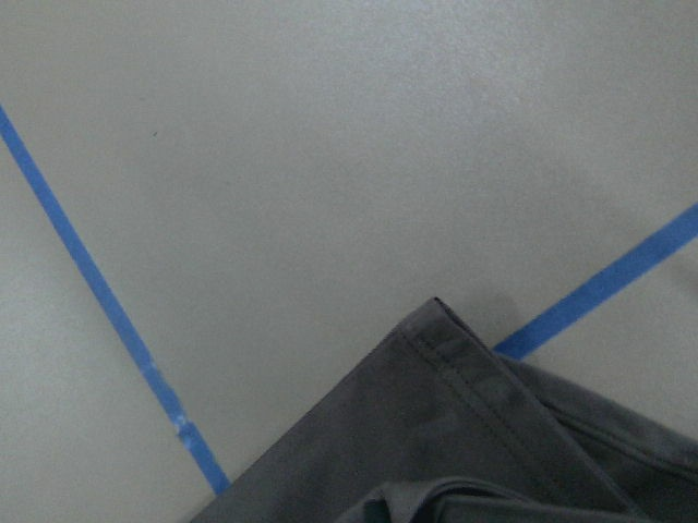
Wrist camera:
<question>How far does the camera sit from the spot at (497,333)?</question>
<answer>Approx. 20.6cm</answer>
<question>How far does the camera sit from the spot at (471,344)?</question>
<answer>Approx. 20.7cm</answer>
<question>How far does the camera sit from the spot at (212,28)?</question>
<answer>Approx. 25.3cm</answer>
